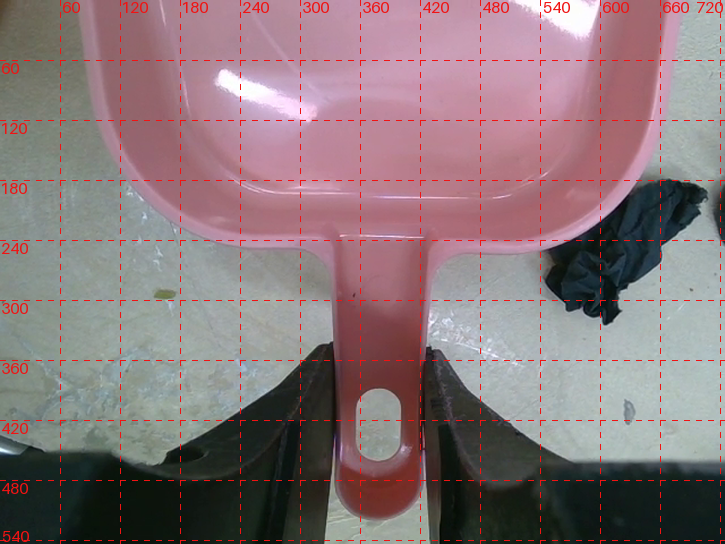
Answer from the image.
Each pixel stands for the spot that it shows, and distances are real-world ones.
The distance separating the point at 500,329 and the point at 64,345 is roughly 18.3 centimeters.
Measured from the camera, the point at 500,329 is 21.1 centimeters away.
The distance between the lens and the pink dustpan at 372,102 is 14.6 centimeters.
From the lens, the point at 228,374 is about 21.5 centimeters away.
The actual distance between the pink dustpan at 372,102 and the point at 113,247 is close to 11.9 centimeters.
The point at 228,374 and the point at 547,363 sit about 14.3 centimeters from each other.
